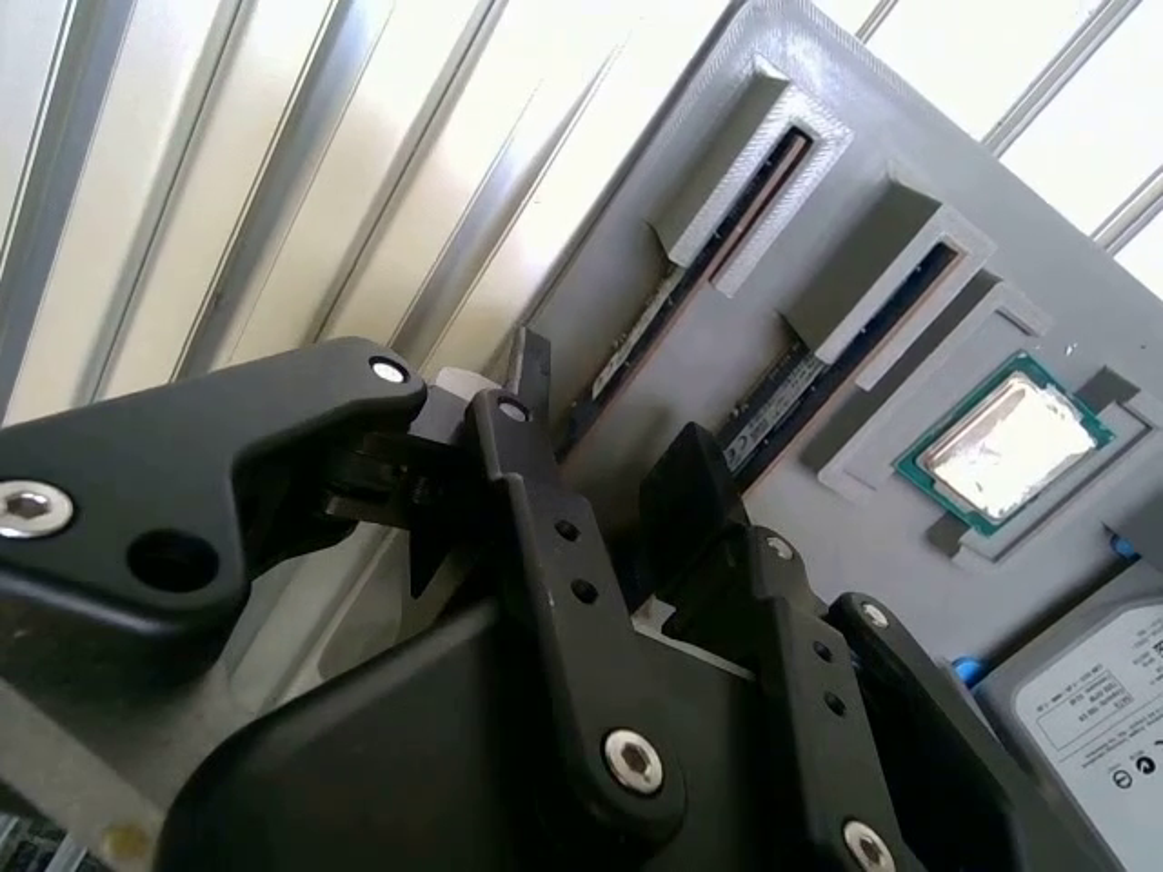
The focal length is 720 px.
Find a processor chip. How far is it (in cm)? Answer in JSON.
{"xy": [1020, 431], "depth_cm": 16.2}
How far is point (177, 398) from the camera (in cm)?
7.9
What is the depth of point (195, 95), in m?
0.142
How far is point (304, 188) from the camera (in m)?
0.151
